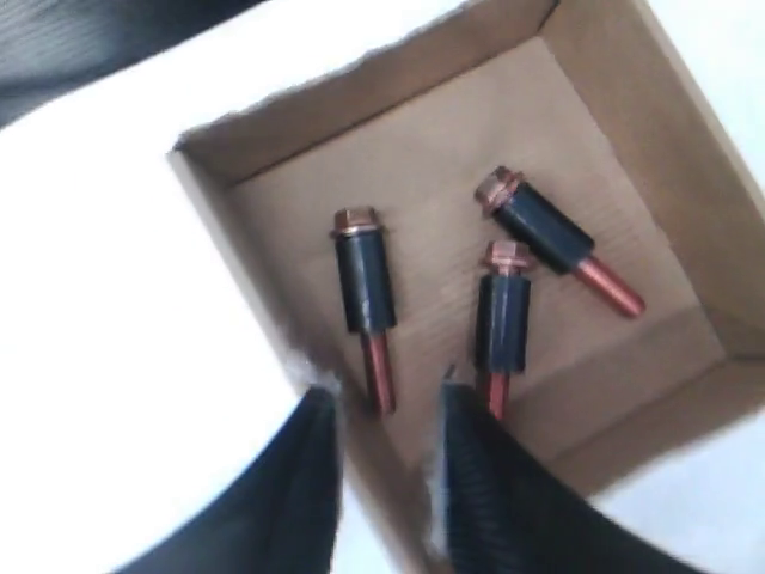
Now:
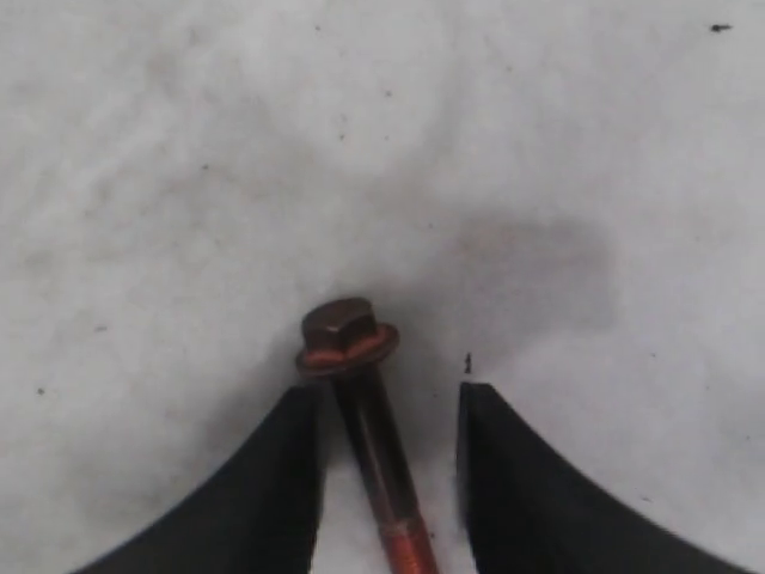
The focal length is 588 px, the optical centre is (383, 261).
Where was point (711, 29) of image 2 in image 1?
out of view
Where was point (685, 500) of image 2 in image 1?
out of view
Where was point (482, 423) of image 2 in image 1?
on the gripper
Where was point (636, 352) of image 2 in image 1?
out of view
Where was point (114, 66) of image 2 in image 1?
out of view
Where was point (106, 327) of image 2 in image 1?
out of view
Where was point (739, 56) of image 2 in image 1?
out of view
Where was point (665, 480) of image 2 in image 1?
out of view
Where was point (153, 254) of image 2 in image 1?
out of view
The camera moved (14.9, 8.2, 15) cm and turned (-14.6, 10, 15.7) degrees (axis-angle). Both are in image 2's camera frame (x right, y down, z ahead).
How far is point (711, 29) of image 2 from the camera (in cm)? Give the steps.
Same point in image 1: out of view, so can't triangulate
Estimated depth: about 12.7 cm
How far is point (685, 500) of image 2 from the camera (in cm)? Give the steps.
Same point in image 1: out of view, so can't triangulate
Estimated depth: about 13.8 cm
